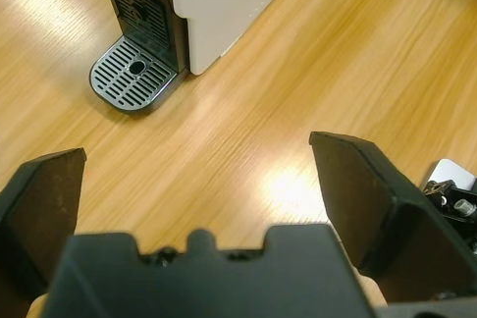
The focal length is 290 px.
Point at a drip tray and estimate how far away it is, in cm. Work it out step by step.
Pixel: (129, 78)
Edge pixels: (100, 59), (162, 99)
Apparent size = √((162 − 100)² + (99 − 59)²) = 74 px
True size ≈ 8.7 cm
Depth = focal length × true size / apparent size = 290 × 8.7 / 74 = 34.1 cm
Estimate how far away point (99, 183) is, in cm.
31.7
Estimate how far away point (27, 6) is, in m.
0.386
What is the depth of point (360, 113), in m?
0.340
